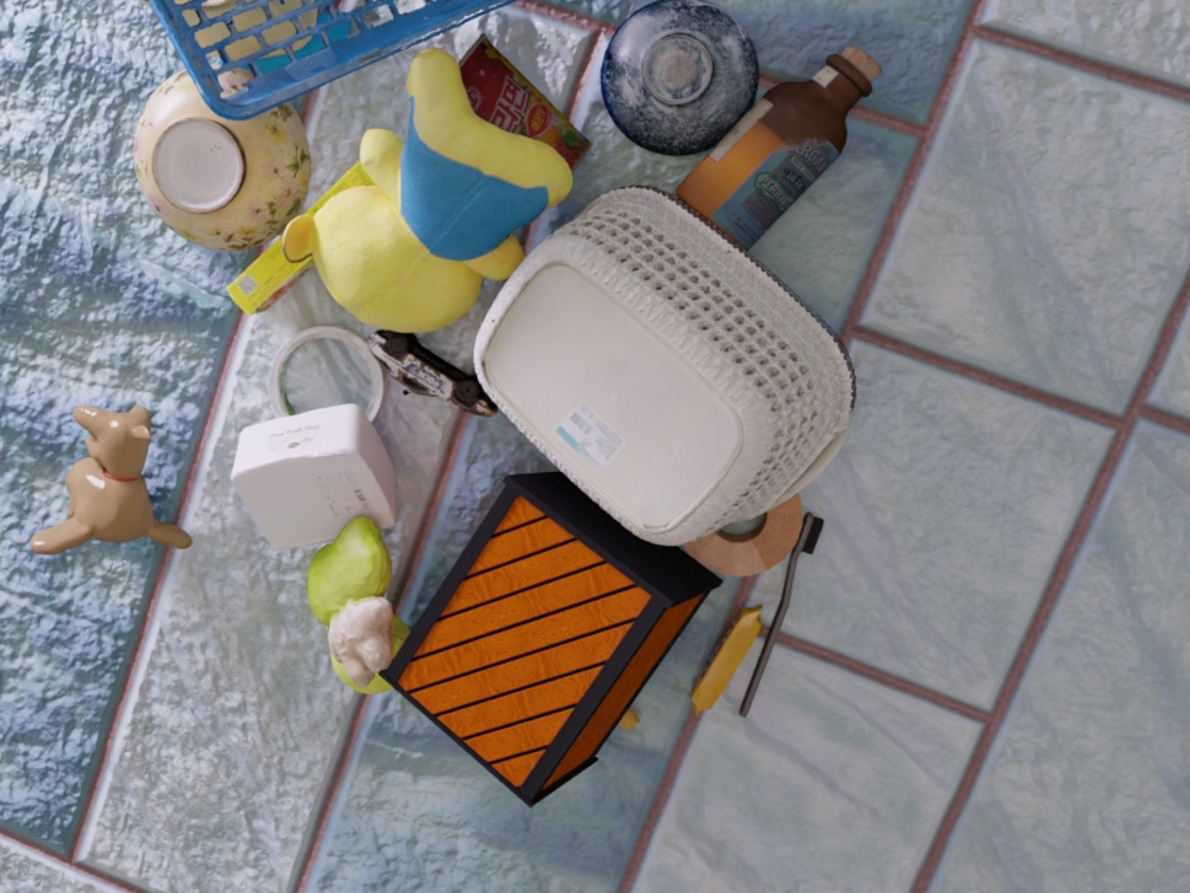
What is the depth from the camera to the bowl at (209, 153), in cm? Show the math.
Edges: (188, 74), (188, 241)
Actual size parallel to the image plane ≈ 12.7 cm
Apparent size = 241 - 74 = 167 px
Focal length ≈ 1330 px
Distance = focal length × actual size / apparent size = 1330 × 12.7 / 167 = 101.1 cm
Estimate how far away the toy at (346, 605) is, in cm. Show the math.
Edges: (358, 516), (369, 694)
Actual size parallel to the image plane ≈ 13.2 cm
Apparent size = √((369 - 358)² + (694 - 516)²) = 178 px
Distance = focal length × actual size / apparent size = 1330 × 13.2 / 178 = 98.6 cm
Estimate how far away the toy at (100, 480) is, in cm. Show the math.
Edges: (29, 540), (192, 540)
Actual size parallel to the image plane ≈ 12.9 cm
Apparent size = 192 - 29 = 163 px
Distance = focal length × actual size / apparent size = 1330 × 12.9 / 163 = 105.3 cm
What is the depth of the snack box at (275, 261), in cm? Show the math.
Edges: (368, 176), (238, 306)
Actual size parallel to the image plane ≈ 14.2 cm
Apparent size = √((368 - 238)² + (306 - 176)²) = 184 px
Distance = focal length × actual size / apparent size = 1330 × 14.2 / 184 = 102.6 cm
